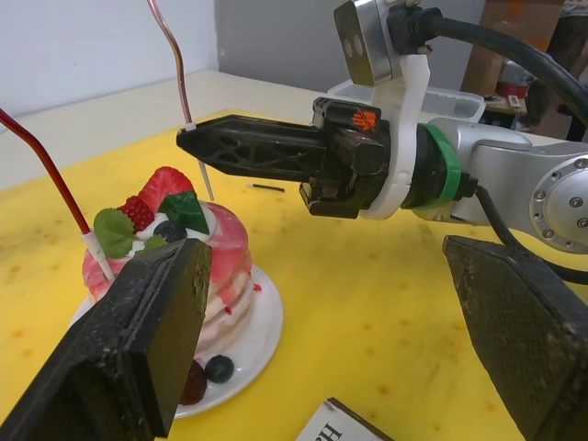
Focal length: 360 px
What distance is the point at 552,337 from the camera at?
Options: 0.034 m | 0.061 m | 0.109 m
0.061 m
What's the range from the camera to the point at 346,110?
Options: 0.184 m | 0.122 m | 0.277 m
0.184 m
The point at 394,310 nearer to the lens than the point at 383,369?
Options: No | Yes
No
